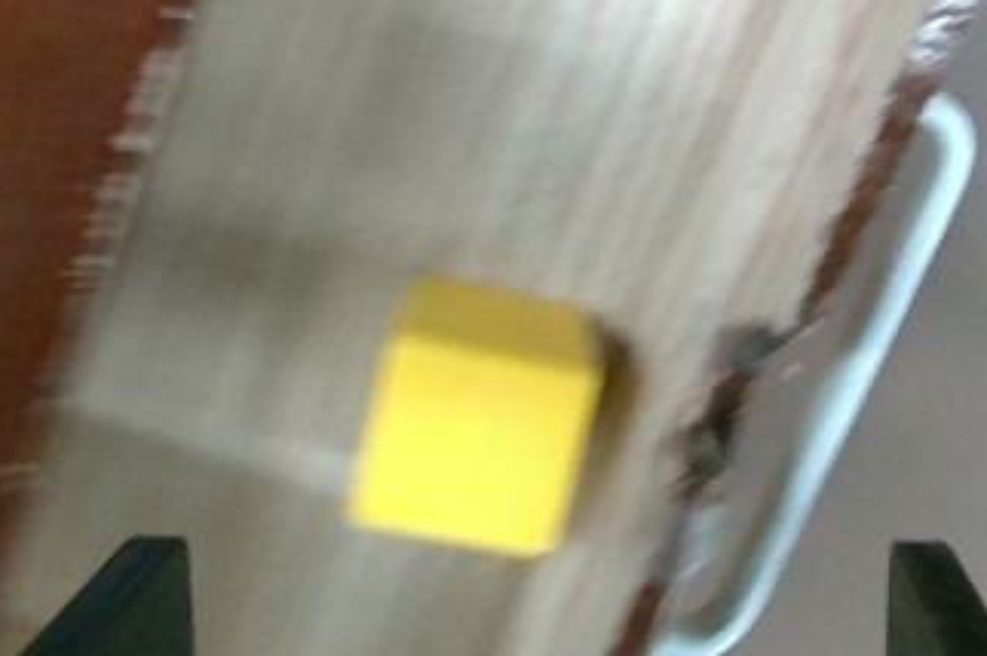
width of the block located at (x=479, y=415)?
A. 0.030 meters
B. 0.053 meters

B.

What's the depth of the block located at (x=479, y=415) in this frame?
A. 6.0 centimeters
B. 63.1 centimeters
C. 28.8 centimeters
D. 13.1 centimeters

C.

